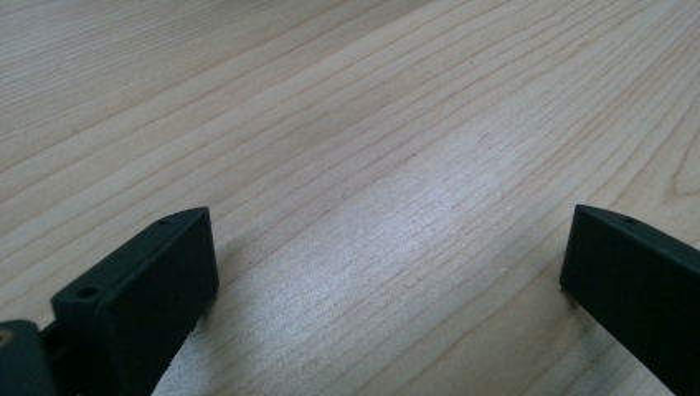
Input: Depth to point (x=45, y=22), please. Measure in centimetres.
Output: 20.1 cm
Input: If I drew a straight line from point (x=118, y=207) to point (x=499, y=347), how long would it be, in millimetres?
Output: 158 mm
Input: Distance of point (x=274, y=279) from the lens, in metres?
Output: 0.134 m
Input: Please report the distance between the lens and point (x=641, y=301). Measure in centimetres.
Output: 8.0 cm
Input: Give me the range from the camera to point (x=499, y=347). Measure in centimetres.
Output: 12.3 cm
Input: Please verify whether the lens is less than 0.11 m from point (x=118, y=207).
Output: no
